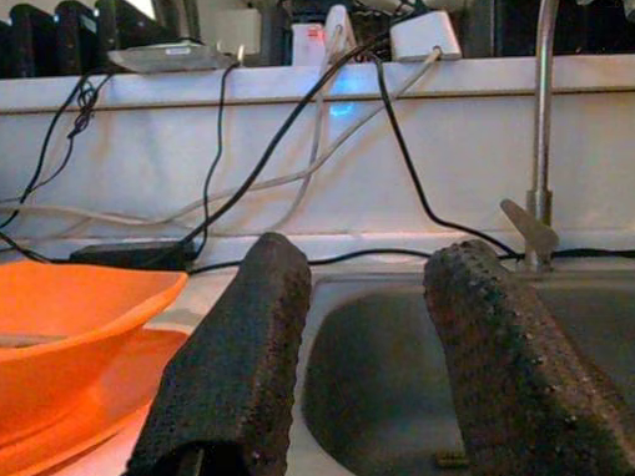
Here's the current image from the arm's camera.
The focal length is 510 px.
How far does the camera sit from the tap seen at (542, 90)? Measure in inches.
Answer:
19.7 inches
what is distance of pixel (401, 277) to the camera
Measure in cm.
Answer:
52.7 centimetres
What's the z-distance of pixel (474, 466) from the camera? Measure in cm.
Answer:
8.1 centimetres
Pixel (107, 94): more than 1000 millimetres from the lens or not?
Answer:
No
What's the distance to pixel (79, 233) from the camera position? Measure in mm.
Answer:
631 millimetres
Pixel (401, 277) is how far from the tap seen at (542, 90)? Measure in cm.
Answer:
24.1 centimetres
